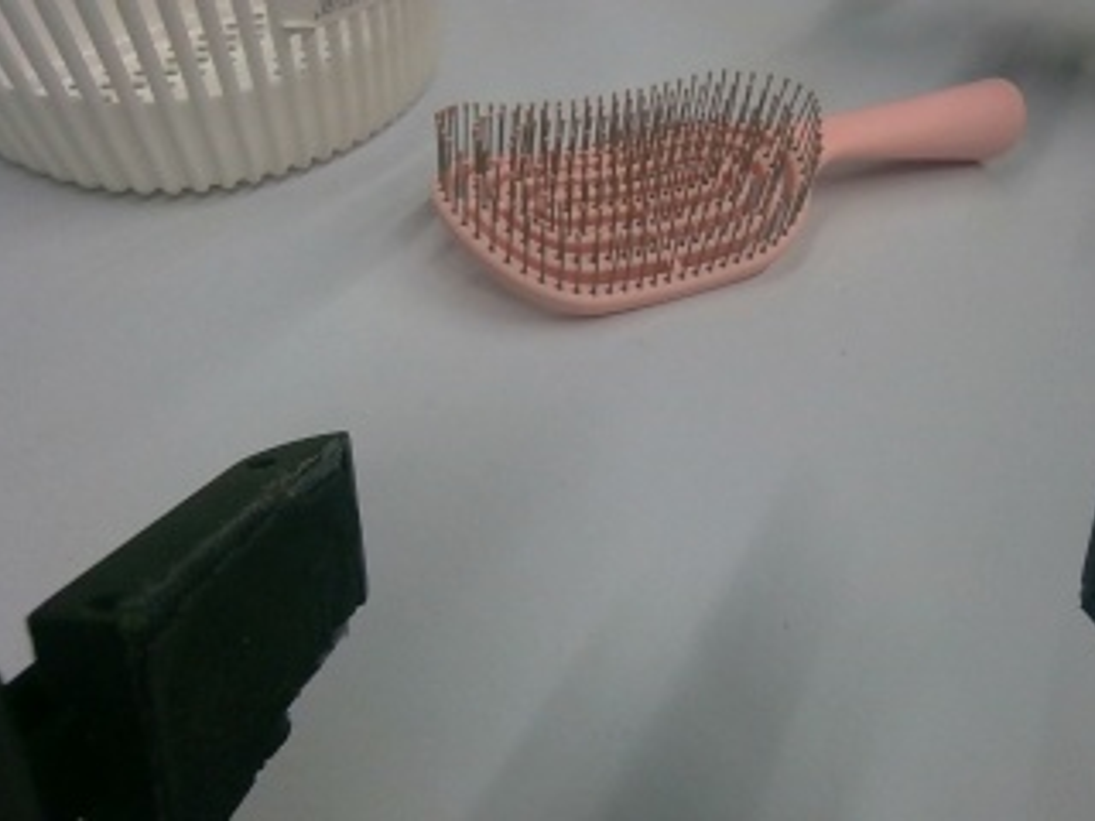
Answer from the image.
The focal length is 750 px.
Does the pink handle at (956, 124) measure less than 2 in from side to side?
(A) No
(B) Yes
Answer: B
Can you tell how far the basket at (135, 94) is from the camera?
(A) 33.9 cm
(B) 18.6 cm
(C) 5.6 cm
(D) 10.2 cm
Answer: B
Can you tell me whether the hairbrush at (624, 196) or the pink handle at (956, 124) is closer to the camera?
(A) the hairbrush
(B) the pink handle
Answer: A
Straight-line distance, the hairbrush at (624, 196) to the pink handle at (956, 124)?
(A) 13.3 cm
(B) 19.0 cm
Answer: A
